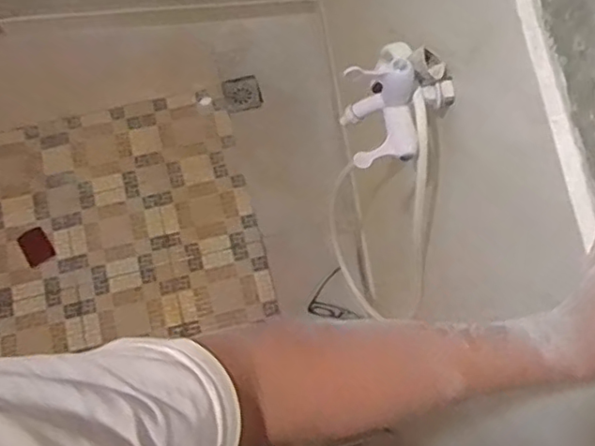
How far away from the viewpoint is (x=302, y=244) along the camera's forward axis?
165.5cm

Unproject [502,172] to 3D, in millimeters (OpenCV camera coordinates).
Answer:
(311, -76, 923)

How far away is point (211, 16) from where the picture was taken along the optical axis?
6.268 feet

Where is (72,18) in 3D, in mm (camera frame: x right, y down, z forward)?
(-713, -651, 1933)

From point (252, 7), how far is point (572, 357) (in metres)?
1.712

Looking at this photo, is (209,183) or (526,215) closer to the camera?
(526,215)

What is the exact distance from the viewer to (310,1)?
6.124 feet

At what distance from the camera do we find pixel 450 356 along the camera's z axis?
0.431m

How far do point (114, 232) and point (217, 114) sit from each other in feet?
1.566

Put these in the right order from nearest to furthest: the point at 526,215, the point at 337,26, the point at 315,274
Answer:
the point at 526,215 → the point at 315,274 → the point at 337,26

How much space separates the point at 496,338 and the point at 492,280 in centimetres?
54.1

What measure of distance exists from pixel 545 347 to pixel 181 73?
1.644 m

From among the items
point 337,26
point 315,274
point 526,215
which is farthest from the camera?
point 337,26

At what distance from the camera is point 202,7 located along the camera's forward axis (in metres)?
1.920

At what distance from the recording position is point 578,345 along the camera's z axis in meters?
0.419

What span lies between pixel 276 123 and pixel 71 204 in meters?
0.645

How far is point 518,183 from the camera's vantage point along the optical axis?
35.94 inches

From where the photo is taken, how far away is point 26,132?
1.827 meters

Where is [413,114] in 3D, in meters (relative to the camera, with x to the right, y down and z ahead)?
(0.152, -0.143, 0.801)

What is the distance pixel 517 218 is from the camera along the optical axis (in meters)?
0.922

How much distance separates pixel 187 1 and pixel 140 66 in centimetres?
25.4

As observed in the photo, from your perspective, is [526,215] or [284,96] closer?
[526,215]

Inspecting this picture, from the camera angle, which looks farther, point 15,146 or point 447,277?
point 15,146
